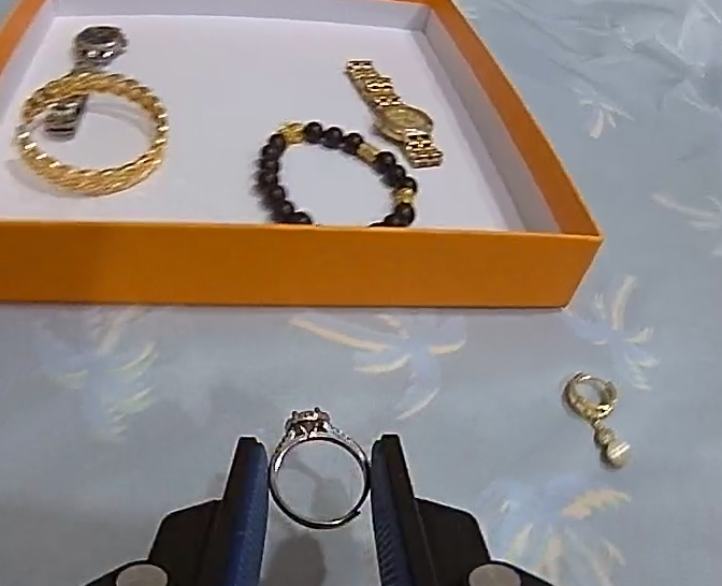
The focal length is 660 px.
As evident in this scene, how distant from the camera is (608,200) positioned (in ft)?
0.874

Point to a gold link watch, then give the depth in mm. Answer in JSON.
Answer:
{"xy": [394, 114], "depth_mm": 265}

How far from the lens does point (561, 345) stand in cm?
20.3

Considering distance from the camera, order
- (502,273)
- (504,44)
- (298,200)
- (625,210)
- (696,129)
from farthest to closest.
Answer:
(504,44) → (696,129) → (625,210) → (298,200) → (502,273)

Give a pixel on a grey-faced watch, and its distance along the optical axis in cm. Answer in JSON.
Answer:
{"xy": [91, 55], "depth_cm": 26.4}

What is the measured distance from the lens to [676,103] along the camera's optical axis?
0.340m

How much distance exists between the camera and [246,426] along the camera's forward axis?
16.3 centimetres

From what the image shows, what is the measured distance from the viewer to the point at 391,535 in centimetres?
9.4

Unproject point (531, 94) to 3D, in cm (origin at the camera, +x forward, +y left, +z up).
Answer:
(31.9, -8.8, 10.0)

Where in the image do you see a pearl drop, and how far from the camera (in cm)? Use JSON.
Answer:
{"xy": [594, 416], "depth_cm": 18.3}

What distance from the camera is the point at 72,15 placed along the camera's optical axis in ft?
0.974

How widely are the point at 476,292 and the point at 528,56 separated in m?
0.209

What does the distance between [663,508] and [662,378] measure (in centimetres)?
4.9

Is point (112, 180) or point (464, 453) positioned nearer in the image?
point (464, 453)

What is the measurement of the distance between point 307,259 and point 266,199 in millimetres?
51

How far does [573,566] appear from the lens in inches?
5.95

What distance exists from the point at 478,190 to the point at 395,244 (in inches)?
3.33

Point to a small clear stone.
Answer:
[309, 421]

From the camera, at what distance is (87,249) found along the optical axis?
163 millimetres

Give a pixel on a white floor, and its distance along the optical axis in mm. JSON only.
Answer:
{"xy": [213, 174], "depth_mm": 229}

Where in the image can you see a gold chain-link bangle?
(91,137)

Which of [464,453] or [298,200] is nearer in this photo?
[464,453]

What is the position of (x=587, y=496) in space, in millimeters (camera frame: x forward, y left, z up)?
(166, -62, -55)
